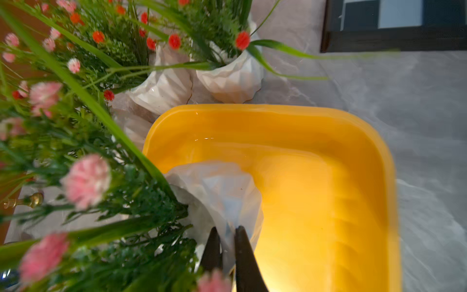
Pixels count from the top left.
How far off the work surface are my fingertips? Roughly 13 centimeters.
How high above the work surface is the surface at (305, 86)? Roughly 0 centimeters.
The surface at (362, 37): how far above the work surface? Roughly 3 centimeters.
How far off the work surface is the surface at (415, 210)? Roughly 0 centimeters.
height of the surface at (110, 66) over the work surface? Roughly 13 centimeters.
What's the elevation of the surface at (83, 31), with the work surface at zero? Roughly 15 centimeters.
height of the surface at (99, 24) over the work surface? Roughly 15 centimeters.
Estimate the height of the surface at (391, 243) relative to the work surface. Roughly 7 centimeters.
